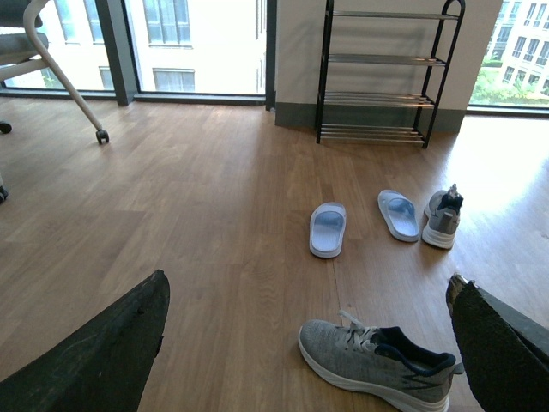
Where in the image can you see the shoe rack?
(382, 99)

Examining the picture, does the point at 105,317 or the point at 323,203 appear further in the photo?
the point at 323,203

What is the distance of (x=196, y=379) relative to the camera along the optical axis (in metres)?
0.591

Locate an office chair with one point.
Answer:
[15, 45]

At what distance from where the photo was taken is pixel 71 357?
0.212 feet

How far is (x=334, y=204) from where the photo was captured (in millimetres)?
1011

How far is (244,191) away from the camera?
1.144 m

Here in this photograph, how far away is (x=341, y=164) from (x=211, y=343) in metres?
0.896

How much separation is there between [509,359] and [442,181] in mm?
1277

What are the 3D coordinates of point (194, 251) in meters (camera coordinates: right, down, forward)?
(-0.204, 0.102, 0.875)

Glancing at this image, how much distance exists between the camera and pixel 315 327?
24.76 inches

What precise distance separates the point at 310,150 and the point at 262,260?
73.4cm

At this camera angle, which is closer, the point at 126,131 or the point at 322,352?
the point at 322,352

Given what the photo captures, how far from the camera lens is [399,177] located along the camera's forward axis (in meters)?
1.250

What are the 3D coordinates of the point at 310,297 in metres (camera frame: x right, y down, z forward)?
(0.081, 0.190, 0.754)

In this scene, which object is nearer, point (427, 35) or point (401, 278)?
point (401, 278)

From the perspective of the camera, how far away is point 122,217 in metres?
1.008

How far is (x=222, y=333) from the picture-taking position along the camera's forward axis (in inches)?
26.41

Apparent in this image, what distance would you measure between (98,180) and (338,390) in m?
1.053
